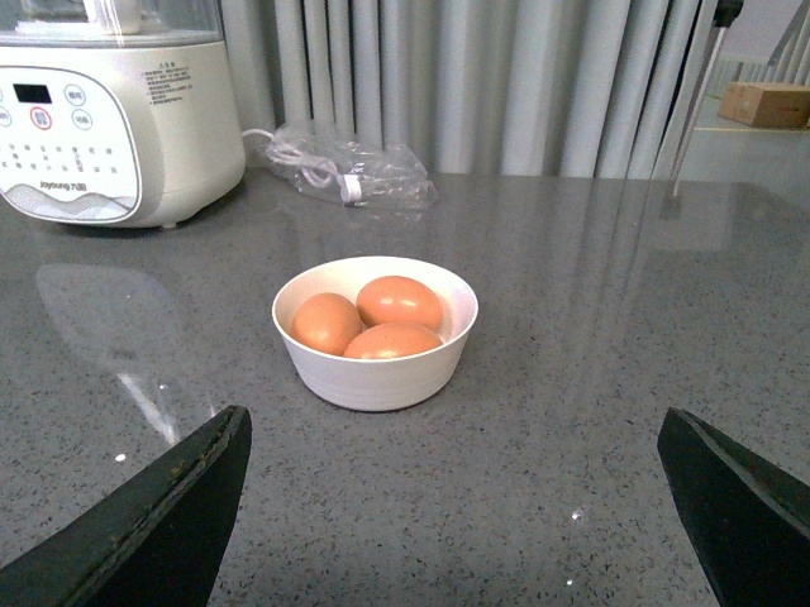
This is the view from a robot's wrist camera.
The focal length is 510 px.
- How far ahead of your fingertips is the egg located at column 389, row 297, counting only the way the gripper faces?
- 201 mm.
- Quick one: lateral offset from the jaws to the white bowl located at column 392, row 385?
- Left: 15 mm.
- What forward distance along the gripper's pointing direction separates the fingertips from the white bowl?
- 129 mm.
- Relative to the TCP, is the egg located at column 389, row 297 off to the right?
- Nope.
